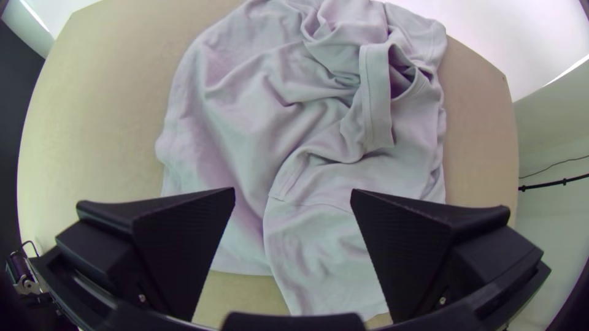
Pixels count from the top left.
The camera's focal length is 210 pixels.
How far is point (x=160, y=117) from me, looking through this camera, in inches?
8.5 in
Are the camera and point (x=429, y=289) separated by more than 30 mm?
yes
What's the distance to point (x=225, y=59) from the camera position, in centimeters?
22.4 cm
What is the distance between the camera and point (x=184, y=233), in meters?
0.064 m
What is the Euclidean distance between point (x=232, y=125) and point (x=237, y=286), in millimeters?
171 mm
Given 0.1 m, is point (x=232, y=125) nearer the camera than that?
no
